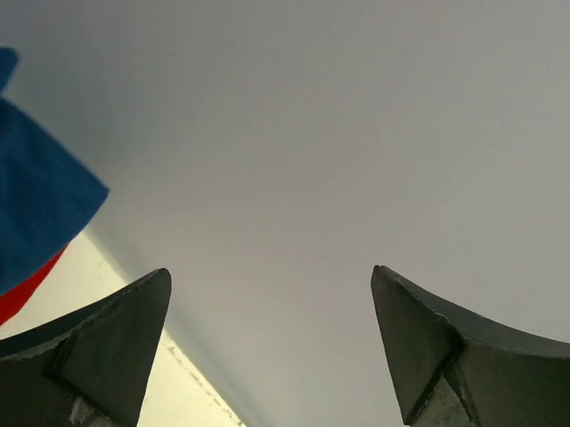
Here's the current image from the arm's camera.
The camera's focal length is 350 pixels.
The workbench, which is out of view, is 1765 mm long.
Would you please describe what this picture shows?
A large, plain grey surface fills most of the view, with blue and red material and a pale cream area on the left, and dark gripper fingers at the bottom.
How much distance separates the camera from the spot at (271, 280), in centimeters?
~47.3 centimetres
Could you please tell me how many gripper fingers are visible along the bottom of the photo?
Two gripper fingers
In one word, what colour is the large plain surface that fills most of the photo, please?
Grey
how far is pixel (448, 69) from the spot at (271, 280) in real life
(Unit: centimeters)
~32.2 centimetres
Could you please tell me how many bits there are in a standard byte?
Eight bits
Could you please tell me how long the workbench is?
The workbench is 1765 mm long.
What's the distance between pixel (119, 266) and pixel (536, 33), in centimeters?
~52.9 centimetres
